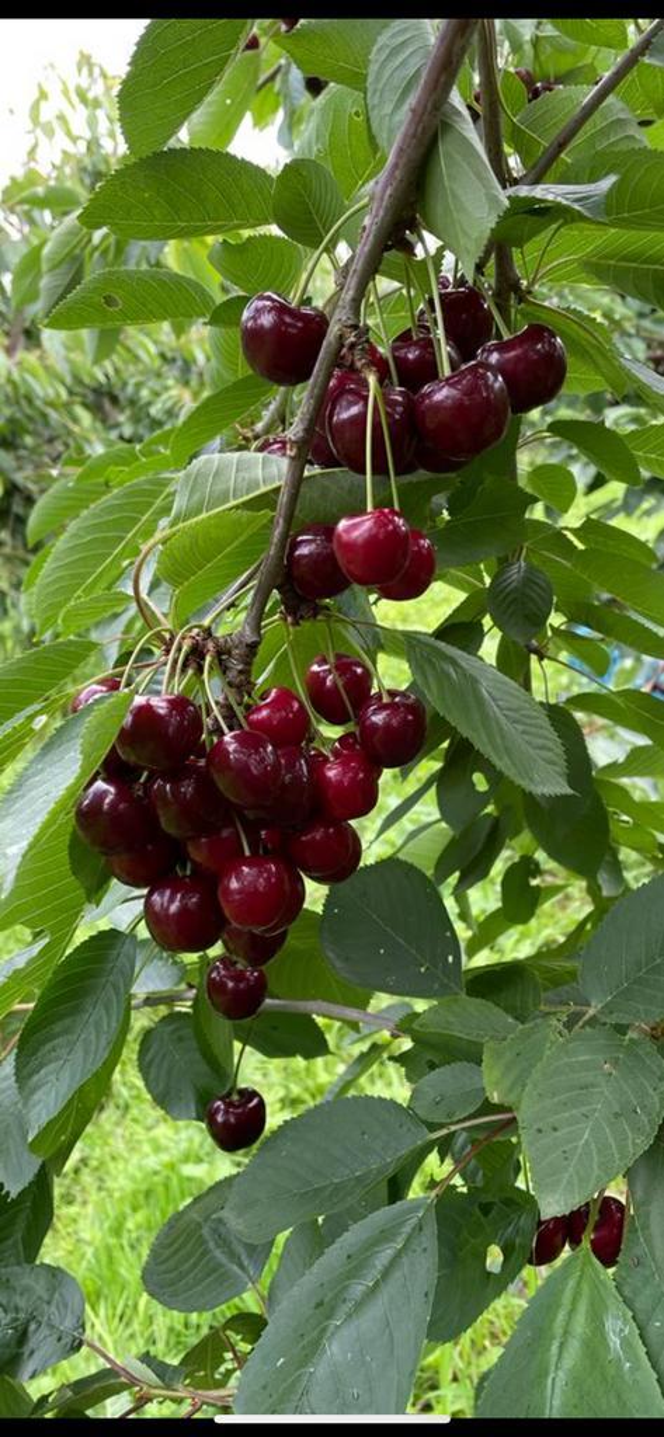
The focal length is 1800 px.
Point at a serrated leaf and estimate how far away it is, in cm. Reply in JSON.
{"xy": [73, 1025], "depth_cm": 55.3}
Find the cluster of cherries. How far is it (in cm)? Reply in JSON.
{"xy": [240, 825], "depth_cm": 52.1}
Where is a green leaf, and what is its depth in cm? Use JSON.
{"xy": [351, 1322], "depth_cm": 46.9}
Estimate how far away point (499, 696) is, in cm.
51.7
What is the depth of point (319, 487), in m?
0.526
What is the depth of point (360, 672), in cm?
57.3
